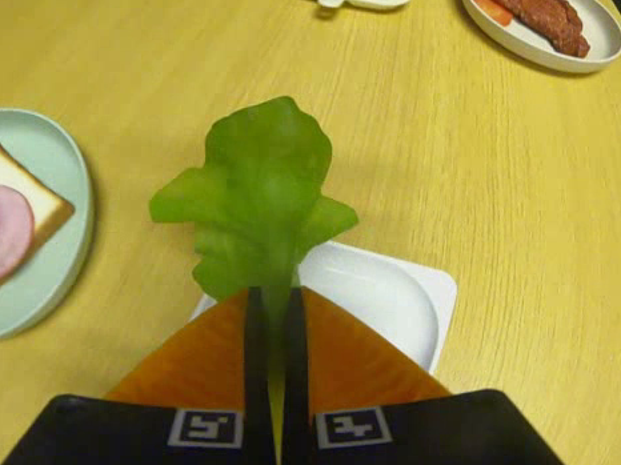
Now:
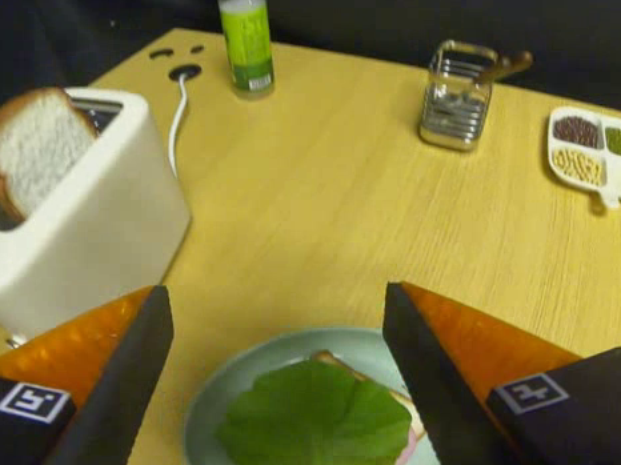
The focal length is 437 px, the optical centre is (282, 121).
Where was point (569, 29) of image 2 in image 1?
out of view
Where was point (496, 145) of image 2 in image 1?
out of view
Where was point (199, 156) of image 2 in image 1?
out of view
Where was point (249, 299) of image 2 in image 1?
out of view
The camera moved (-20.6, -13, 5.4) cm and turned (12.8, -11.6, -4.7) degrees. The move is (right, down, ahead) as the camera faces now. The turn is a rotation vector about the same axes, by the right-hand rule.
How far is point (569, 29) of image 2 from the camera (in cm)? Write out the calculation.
In image 1: out of view, so can't triangulate
Estimated depth ≈ 54.2 cm
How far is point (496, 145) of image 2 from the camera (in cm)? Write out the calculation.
In image 1: out of view, so can't triangulate
Estimated depth ≈ 48.8 cm
